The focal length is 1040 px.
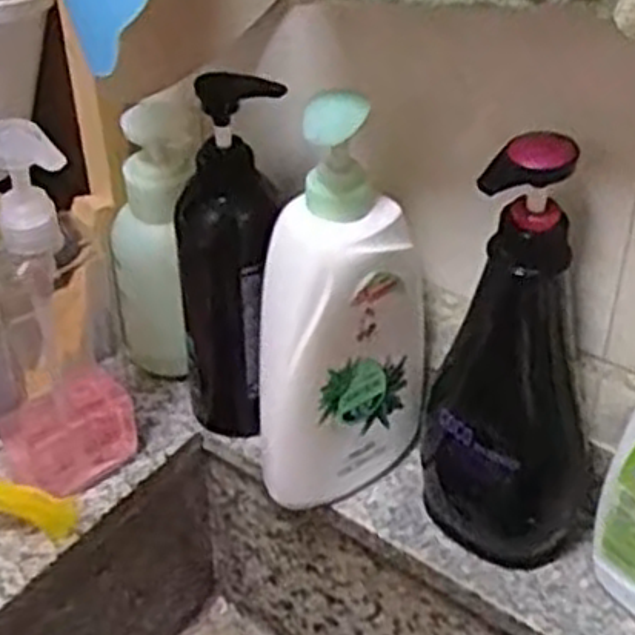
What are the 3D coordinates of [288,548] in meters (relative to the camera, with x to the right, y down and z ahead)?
(-0.021, 0.166, 0.780)

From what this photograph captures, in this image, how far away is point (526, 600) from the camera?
631 mm

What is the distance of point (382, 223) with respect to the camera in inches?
22.88

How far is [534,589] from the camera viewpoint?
0.638 metres

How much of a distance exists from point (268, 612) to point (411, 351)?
29.8cm

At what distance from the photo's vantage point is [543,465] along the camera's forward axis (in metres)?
0.648

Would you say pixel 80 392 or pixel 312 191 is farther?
pixel 80 392

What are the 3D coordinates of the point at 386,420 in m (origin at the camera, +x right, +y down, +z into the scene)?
(0.044, 0.065, 0.677)

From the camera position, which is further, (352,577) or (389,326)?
(352,577)

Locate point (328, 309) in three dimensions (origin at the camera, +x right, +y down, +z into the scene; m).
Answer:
(0.006, -0.005, 0.574)

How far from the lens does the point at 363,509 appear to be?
2.246ft

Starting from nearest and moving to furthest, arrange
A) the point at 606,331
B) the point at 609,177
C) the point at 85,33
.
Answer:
the point at 85,33 → the point at 609,177 → the point at 606,331

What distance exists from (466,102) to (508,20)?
5.1cm

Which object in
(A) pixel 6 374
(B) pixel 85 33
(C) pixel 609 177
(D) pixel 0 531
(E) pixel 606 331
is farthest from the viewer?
(A) pixel 6 374

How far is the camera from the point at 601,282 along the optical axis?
1.874 ft

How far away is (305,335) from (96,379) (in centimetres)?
20.0

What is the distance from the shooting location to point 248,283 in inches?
25.14

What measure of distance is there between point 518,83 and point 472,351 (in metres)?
0.157

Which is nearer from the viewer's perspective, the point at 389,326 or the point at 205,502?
the point at 389,326

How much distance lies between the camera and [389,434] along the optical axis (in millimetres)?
687

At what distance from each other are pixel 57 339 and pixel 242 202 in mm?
239

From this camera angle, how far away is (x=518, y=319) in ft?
1.920

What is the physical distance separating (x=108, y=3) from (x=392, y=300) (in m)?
0.241
